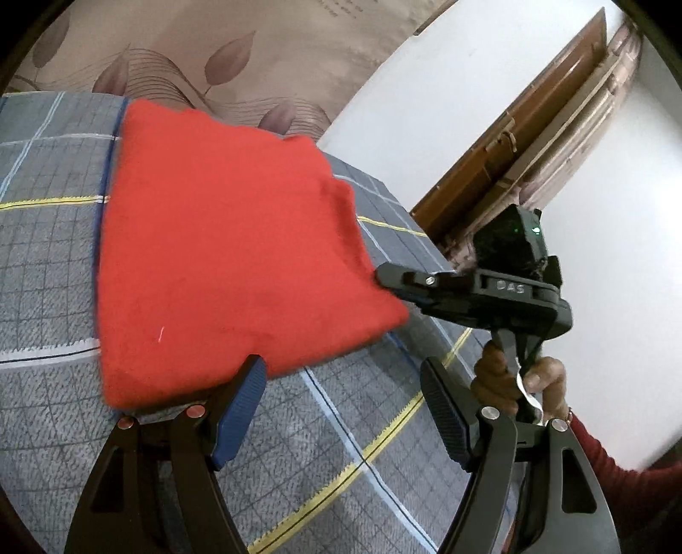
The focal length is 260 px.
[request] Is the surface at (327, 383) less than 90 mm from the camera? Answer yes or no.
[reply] No
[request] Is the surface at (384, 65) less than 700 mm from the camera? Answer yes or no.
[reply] Yes
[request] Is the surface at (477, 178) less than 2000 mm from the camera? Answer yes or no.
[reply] Yes
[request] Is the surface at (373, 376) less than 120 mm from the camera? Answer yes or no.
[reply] No
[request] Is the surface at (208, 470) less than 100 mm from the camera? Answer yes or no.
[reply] Yes
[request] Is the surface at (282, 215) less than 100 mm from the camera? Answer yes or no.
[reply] No
